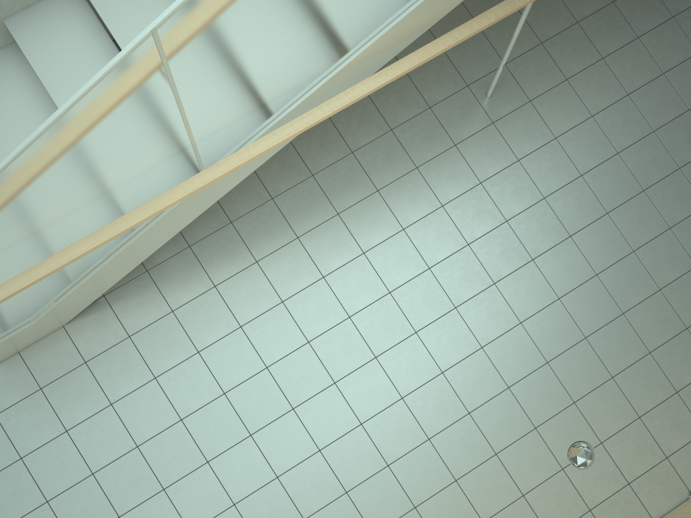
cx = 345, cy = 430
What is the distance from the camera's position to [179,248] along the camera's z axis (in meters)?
3.81

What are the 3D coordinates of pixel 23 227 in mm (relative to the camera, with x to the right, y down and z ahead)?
(-1525, -963, 2718)

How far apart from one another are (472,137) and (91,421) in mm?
3217

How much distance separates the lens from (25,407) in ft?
12.0

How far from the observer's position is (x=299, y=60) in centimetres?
278

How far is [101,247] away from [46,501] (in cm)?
161

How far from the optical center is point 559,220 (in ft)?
13.0

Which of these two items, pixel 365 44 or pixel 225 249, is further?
pixel 225 249

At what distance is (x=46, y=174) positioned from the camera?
2501mm

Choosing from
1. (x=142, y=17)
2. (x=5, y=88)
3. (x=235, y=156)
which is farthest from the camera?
(x=5, y=88)

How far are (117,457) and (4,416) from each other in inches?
29.8

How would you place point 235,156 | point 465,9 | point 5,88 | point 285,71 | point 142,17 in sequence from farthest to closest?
point 465,9 → point 5,88 → point 142,17 → point 235,156 → point 285,71

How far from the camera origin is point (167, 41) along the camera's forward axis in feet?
7.37

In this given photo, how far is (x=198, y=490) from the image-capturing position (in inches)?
144

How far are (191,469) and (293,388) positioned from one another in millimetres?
832

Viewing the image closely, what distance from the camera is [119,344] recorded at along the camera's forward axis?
12.2ft

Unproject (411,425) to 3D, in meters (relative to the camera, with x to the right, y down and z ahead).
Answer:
(0.43, -0.03, 3.77)

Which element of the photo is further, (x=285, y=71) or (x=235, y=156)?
(x=235, y=156)

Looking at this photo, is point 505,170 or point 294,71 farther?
point 505,170

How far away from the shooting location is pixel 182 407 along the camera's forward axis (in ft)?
12.2

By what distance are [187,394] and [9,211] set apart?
57.1 inches

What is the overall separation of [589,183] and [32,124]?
3659 millimetres

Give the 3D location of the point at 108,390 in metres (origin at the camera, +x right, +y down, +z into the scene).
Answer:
(-1.52, -0.26, 3.69)
